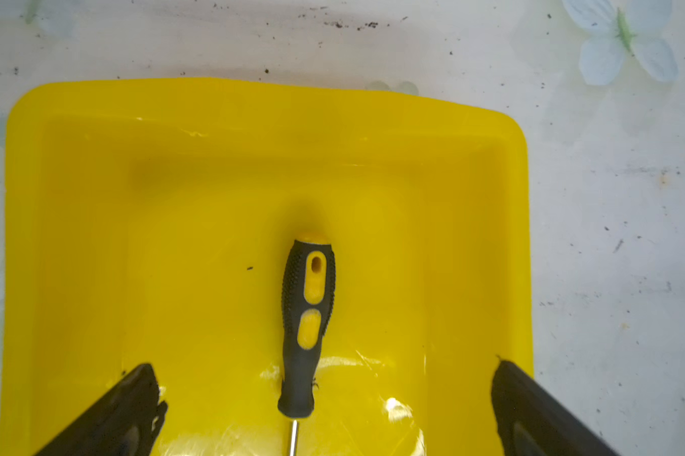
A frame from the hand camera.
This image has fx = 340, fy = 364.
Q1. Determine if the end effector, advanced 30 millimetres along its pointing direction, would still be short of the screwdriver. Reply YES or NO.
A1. YES.

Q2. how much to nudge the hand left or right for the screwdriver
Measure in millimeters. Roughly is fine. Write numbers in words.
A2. Left seven millimetres.

